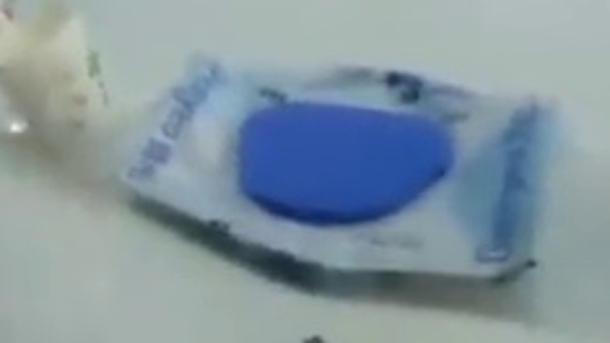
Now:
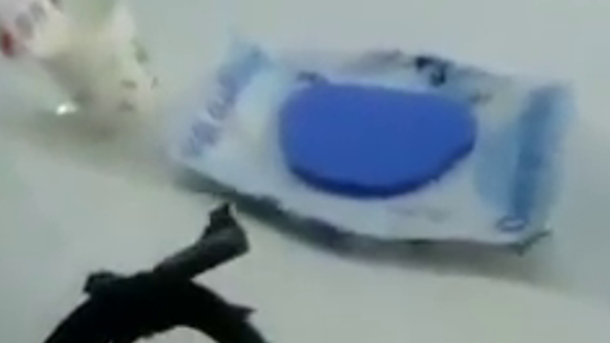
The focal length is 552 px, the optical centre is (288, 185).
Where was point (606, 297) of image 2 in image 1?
[598, 332]
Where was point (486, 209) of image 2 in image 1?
[464, 237]
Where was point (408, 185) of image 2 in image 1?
[376, 212]
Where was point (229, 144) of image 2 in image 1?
[182, 165]
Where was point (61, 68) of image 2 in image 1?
[10, 82]
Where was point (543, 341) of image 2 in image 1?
out of view
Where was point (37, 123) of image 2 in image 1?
out of view
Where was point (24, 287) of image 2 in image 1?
out of view
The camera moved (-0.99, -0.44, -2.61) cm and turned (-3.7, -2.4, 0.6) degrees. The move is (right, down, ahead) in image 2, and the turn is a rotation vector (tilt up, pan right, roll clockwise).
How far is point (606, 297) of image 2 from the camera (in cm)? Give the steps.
Same point in image 1: (598, 332)
Lens distortion: too large to triangulate
Depth by eye ~ 20.1 cm
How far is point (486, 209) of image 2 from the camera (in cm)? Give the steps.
Same point in image 1: (464, 237)
Lens distortion: too large to triangulate
Depth by eye ~ 23.5 cm
